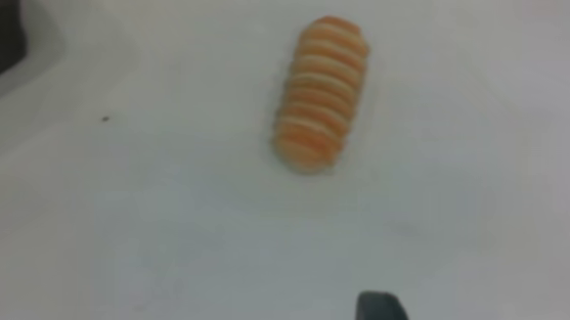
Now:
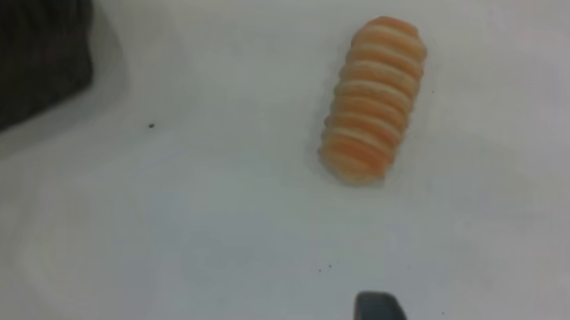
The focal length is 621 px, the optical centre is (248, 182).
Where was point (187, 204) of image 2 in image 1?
[142, 194]
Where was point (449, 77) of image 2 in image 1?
[392, 72]
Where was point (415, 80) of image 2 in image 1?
[360, 74]
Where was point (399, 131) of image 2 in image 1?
[347, 120]
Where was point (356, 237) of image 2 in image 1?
[307, 222]
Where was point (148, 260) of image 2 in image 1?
[104, 249]
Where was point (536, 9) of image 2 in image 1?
[470, 10]
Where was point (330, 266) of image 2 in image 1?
[282, 250]
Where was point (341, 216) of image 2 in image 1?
[292, 202]
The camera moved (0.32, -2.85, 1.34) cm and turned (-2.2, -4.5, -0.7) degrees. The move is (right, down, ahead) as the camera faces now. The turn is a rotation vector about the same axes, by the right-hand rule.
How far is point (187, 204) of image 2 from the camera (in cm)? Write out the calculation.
In image 1: (142, 194)
Lens distortion: small
Corrected for the turn = (142, 194) rotated by (2.2, 4.5, 0.7) degrees = (192, 169)
Disparity in y = 169 − 204 = -35 px
Pixels from centre = 169 − 182 = -13 px
Depth = (focal length × move down − pixels from centre × move ahead) ÷ disparity = (621 × (-2.85) − (-13) × 1.34) ÷ (-35) = (-1769.85 − (-17.42)) ÷ (-35) = -1752.43 ÷ (-35) = 50.1 cm
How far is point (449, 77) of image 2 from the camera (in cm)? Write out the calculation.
In image 1: (392, 72)
Lens distortion: small
Corrected for the turn = (392, 72) rotated by (2.2, 4.5, 0.7) degrees = (447, 47)
Disparity in y = 47 − 77 = -30 px
Pixels from centre = 47 − 182 = -135 px
Depth = (focal length × move down − pixels from centre × move ahead) ÷ disparity = (621 × (-2.85) − (-135) × 1.34) ÷ (-30) = (-1769.85 − (-180.9)) ÷ (-30) = -1588.95 ÷ (-30) = 53.0 cm
